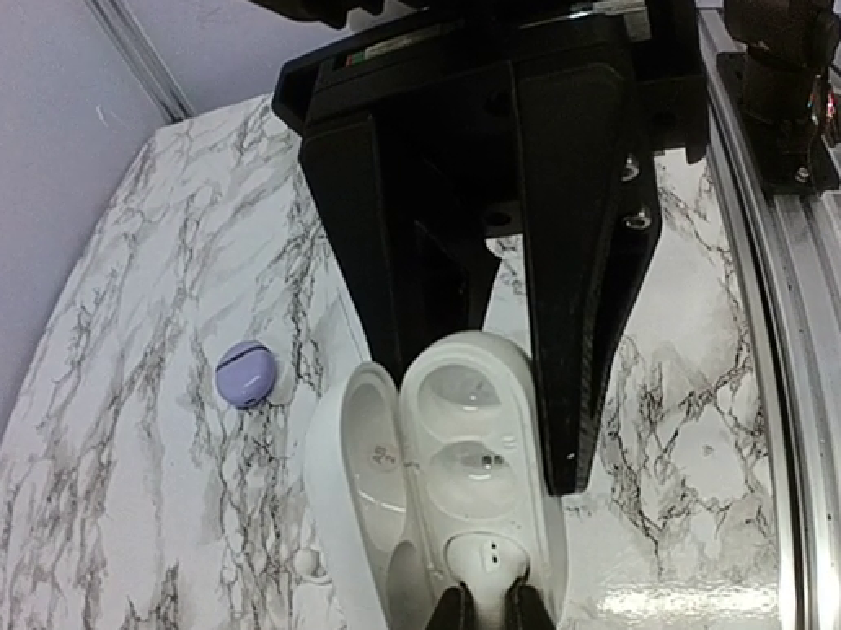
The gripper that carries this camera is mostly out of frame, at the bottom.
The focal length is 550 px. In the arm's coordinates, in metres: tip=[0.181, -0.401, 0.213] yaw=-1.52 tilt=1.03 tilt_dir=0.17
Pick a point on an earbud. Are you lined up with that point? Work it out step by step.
Earbud: at (488, 564)
Where the gripper would land if lowered vertically: (491, 609)
Offset right in the picture ≈ 0.001 m
Offset up in the picture ≈ 0.007 m
Picture right, in the arm's axes = (cos(yaw), sin(yaw)) = (cos(-1.52), sin(-1.52)) = (0.051, -0.999)
Picture up, in the arm's axes = (-sin(yaw), cos(yaw)) = (0.999, 0.051)
Move = offset right × picture right + offset up × picture up = 0.001 × (0.051, -0.999) + 0.007 × (0.999, 0.051) = (0.007, -0.001) m
Target = tip + move = (0.181, -0.401) + (0.007, -0.001) = (0.188, -0.402) m
Length of the move = √(0.007² + (-0.001)²) = 0.007 m
Lined up (within 0.02 m)? 0.007 < 0.02, so yes
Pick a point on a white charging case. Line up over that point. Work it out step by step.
White charging case: at (427, 466)
Where the gripper would land if lowered vertically: (491, 609)
Offset right in the picture ≈ -0.008 m
Offset up in the picture ≈ 0.023 m
Picture right, in the arm's axes = (cos(yaw), sin(yaw)) = (cos(-1.52), sin(-1.52)) = (0.051, -0.999)
Picture up, in the arm's axes = (-sin(yaw), cos(yaw)) = (0.999, 0.051)
Move = offset right × picture right + offset up × picture up = -0.008 × (0.051, -0.999) + 0.023 × (0.999, 0.051) = (0.023, 0.009) m
Target = tip + move = (0.181, -0.401) + (0.023, 0.009) = (0.204, -0.392) m
Length of the move = √(0.023² + 0.009²) = 0.025 m
Already lined up (within 0.02 m)? 0.025 ≥ 0.02, so no
